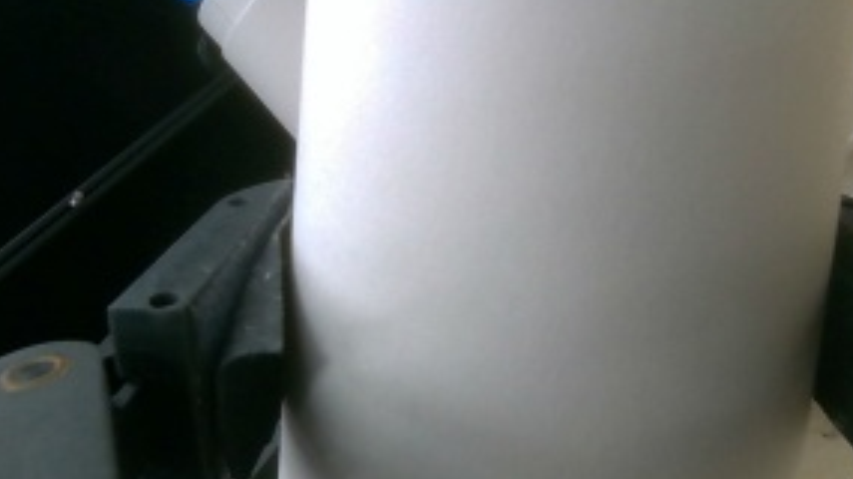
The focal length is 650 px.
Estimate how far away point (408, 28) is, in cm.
6.2
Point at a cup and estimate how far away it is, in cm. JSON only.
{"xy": [558, 187], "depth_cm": 6.0}
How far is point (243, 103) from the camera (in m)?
1.527
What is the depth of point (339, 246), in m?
0.070
